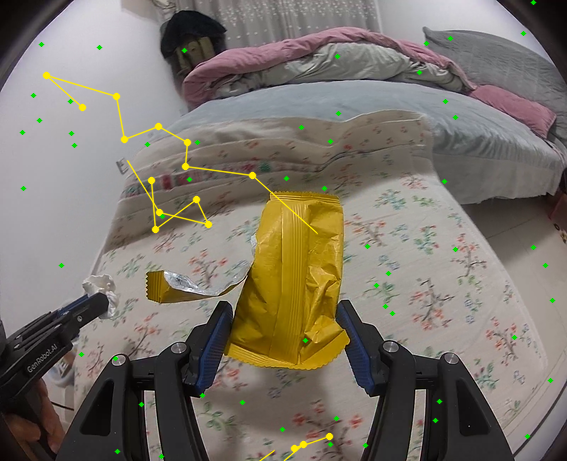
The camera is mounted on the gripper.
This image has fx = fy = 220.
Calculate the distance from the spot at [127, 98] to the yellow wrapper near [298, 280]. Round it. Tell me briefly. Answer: Somewhere around 170 centimeters.
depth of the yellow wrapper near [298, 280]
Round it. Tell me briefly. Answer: 11 centimeters.
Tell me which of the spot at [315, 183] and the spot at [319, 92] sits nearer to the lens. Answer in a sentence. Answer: The spot at [315, 183] sits closer.
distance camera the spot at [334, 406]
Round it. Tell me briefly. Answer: Roughly 14 centimeters from the viewpoint.
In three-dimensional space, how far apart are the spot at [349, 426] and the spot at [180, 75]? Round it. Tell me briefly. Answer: About 279 centimeters.
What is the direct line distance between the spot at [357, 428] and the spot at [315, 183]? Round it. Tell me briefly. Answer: ~32 centimeters
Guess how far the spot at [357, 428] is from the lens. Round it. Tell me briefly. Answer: 12 centimeters from the camera.
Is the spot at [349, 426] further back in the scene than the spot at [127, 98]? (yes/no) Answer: No.
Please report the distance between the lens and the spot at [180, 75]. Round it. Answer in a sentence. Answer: I'd say 161 centimeters.
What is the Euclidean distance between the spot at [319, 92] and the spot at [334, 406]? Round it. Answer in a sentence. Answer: That's roughly 68 centimeters.
